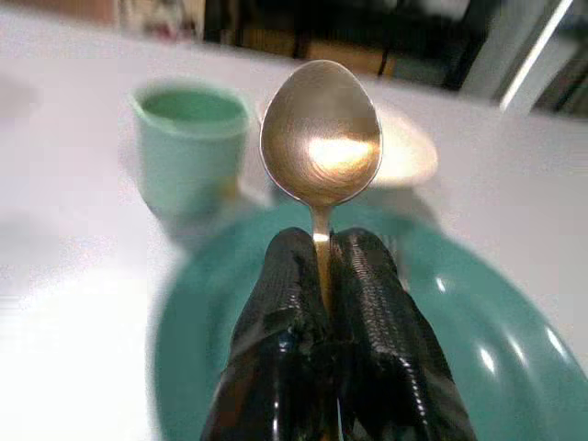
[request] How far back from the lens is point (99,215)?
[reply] 10.4 in.
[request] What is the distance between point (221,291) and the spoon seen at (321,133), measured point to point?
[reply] 4.9 in.
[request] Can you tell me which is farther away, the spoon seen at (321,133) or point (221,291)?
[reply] Point (221,291).
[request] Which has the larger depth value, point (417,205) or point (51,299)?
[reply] Point (417,205).
